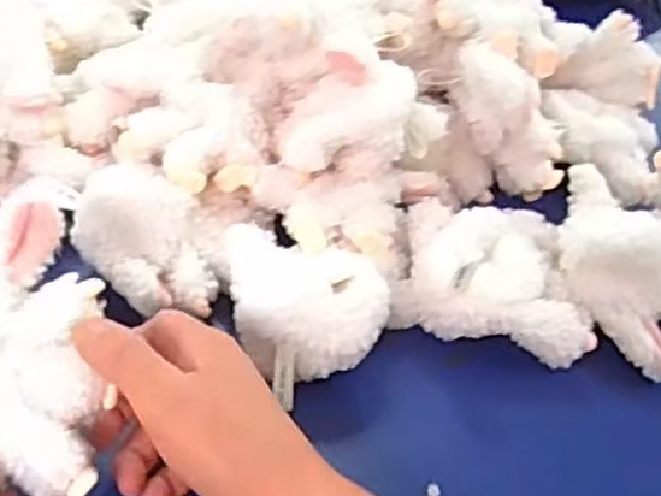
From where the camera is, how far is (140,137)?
503 mm

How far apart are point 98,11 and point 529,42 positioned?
0.323 meters

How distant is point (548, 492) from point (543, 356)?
0.080 metres

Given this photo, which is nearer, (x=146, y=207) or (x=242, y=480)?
(x=242, y=480)

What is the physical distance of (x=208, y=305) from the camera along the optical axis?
475 mm

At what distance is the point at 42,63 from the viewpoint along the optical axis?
0.540 m

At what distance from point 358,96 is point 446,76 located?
0.145 meters

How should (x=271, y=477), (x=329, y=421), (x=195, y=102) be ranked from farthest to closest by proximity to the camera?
(x=195, y=102) → (x=329, y=421) → (x=271, y=477)

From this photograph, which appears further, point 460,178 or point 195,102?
point 460,178

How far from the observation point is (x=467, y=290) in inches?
18.34

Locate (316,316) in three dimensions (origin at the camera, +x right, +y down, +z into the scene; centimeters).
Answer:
(-0.8, 3.6, 44.1)

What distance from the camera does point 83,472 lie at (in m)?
0.352

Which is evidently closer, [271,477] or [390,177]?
[271,477]

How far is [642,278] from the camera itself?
48.4 centimetres

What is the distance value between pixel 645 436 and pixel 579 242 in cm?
11.5

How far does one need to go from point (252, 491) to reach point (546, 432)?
193 millimetres

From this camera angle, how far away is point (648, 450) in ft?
1.492

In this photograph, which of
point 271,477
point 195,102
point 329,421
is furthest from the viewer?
point 195,102

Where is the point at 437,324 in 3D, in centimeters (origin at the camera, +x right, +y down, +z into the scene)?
(6.2, 4.4, 48.0)

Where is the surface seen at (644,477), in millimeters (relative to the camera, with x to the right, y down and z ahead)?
(168, 122, 444)

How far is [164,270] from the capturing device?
0.475 m

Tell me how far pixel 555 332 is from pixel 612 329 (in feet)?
0.130

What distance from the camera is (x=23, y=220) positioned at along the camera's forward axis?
37.6 cm
